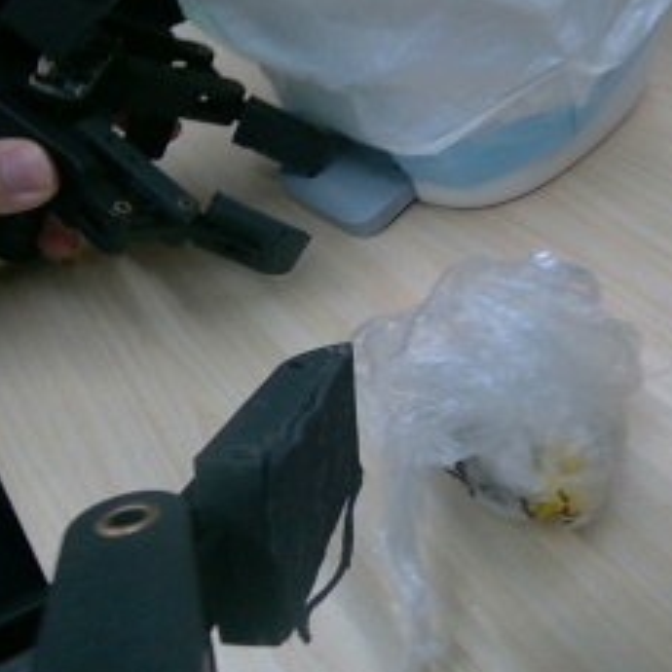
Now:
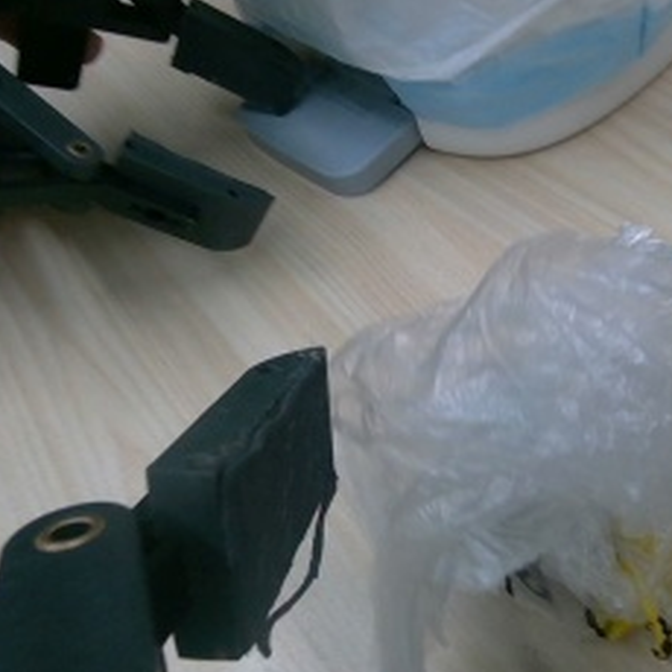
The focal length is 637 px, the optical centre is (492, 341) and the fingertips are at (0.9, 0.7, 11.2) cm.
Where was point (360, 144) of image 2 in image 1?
[371, 199]
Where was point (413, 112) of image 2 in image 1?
[410, 176]
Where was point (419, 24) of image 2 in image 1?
[414, 118]
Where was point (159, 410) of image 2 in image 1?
[227, 390]
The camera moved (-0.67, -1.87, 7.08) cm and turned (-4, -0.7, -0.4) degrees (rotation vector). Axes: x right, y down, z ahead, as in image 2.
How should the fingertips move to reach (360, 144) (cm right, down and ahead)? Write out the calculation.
In image 1: (371, 199)
Lens distortion: small
With the camera's turn undone = (371, 199) rotated by (4, 0.7, 0.4) degrees = (378, 151)
Parallax in x = 378 - 360 = 18 px
Pixels from centre = 378 - 492 = -114 px
Depth = (focal length * move right - pixels from centre * move ahead) / parallax = (637 * (-0.67) - (-114) * 7.08) / 18 = (-426.79 - (-807.12)) / 18 = 380.33 / 18 = 21.1 cm
Right of the camera = (x - centre x) * depth / focal length = (360 - 492) * 21.1 / 637 = -4.4 cm
Down from the camera = (y - centre y) * depth / focal length = (144 - 341) * 21.1 / 637 = -6.5 cm
Offset = (right, down, depth) - fingertips = (-4.4, -6.5, 21.1) - (0.9, 0.7, 11.2) = (-5.3, -7.2, 9.9) cm
Between the fingers? no
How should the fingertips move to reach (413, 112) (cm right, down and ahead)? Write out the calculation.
In image 1: (410, 176)
Lens distortion: small, but there's too little parallax to triangulate reliably
Estimated depth ≈ 21.0 cm
Right of the camera = (x - centre x) * depth / focal length = (413 - 492) * 21.0 / 637 = -2.6 cm
Down from the camera = (y - centre y) * depth / focal length = (112 - 341) * 21.0 / 637 = -7.5 cm
Offset = (right, down, depth) - fingertips = (-2.6, -7.5, 21.0) - (0.9, 0.7, 11.2) = (-3.5, -8.2, 9.8) cm
Between the fingers? no
